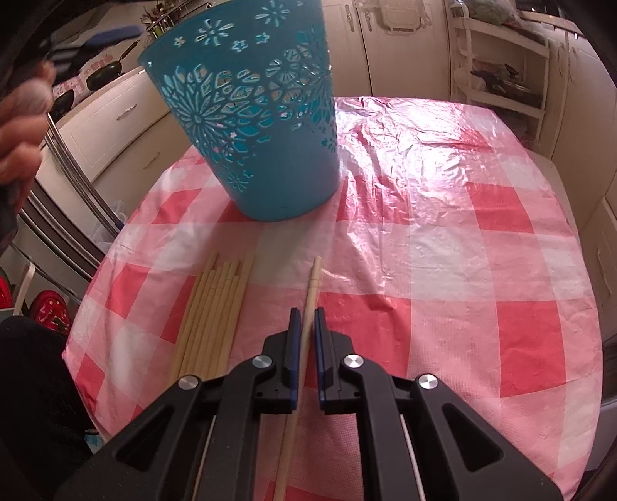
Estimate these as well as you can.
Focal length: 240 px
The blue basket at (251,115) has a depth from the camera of 110 mm.
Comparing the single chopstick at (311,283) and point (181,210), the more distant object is point (181,210).
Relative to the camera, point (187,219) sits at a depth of 221 mm.
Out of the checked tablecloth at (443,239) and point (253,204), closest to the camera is the checked tablecloth at (443,239).
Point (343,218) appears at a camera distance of 171 mm.
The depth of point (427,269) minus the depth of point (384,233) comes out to -24 mm.
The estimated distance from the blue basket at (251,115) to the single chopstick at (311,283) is 104 mm.
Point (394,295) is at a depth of 127 mm.
